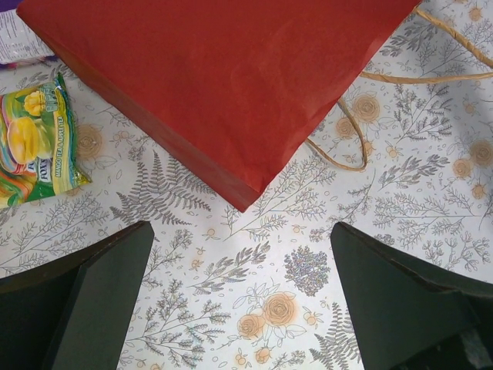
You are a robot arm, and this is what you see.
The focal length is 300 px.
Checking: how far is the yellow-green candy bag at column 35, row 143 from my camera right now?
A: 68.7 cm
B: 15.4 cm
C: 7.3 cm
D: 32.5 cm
D
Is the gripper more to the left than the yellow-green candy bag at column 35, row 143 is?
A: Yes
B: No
B
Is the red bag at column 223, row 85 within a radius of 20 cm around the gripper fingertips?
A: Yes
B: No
A
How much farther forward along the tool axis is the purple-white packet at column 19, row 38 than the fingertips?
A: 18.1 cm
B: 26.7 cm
B
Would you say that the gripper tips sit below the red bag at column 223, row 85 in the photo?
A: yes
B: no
A
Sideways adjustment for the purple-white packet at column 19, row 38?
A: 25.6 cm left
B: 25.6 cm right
A
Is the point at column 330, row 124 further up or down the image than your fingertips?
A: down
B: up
B
